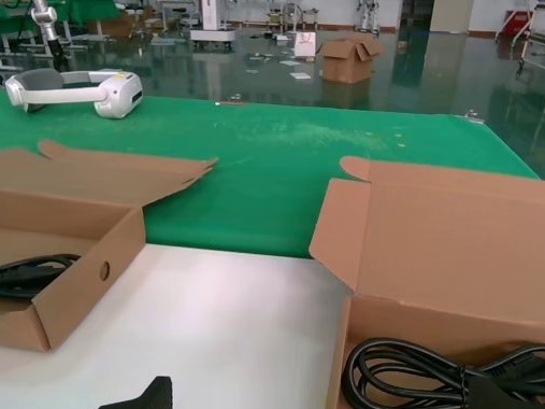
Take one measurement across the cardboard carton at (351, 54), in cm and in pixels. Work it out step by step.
Physical size ≈ 37.9 cm
Edge pixels: (351, 34), (351, 82)
Size in the image = 82 - 34 = 48 px
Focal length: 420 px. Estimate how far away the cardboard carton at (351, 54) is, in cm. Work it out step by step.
Distance = focal length × physical size / size in the image = 420 × 37.9 / 48 = 331.6 cm
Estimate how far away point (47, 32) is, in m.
2.301
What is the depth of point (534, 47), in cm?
471.5
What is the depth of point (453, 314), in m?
0.329
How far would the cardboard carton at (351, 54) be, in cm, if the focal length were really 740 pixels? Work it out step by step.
Distance = focal length × physical size / size in the image = 740 × 37.9 / 48 = 584.3 cm
